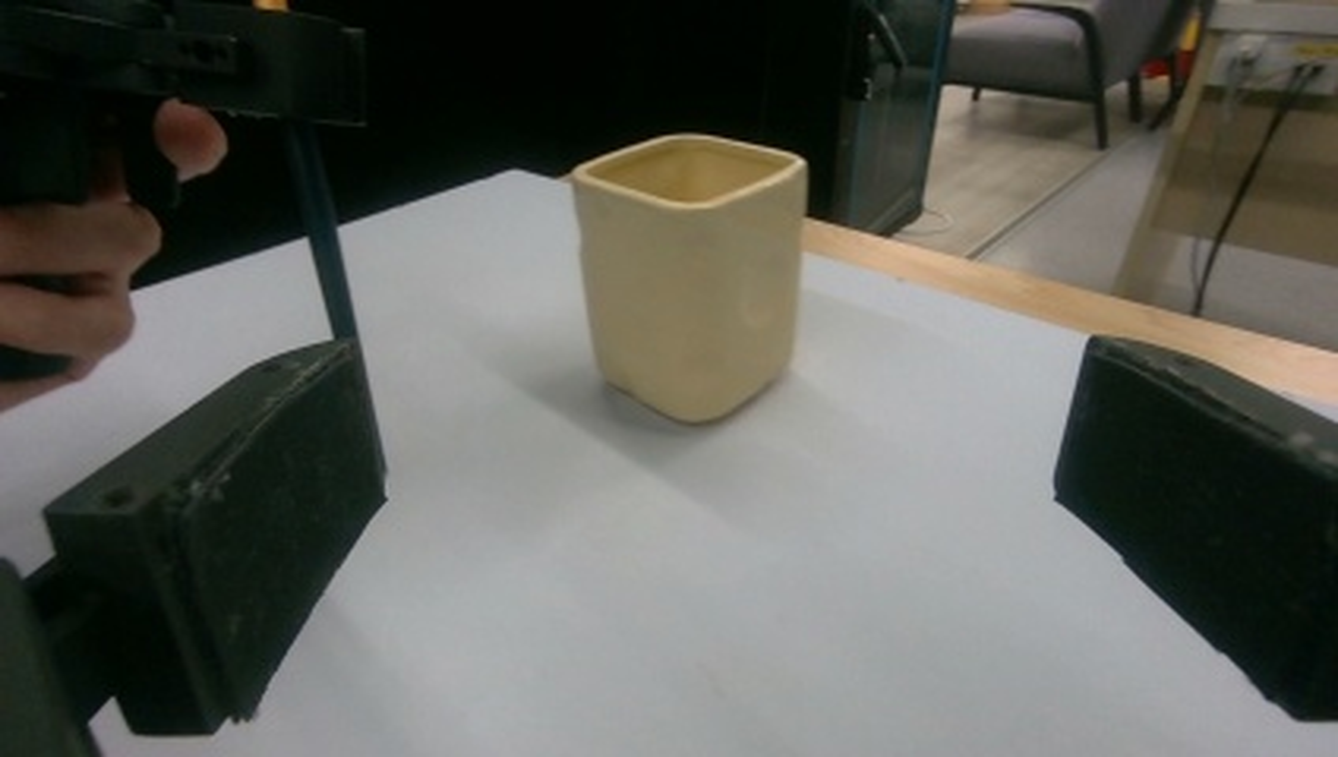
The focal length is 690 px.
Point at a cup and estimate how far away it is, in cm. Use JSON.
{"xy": [711, 225], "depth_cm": 26.5}
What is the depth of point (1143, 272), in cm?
146.0
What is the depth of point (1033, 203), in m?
2.46
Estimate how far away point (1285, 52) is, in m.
1.12
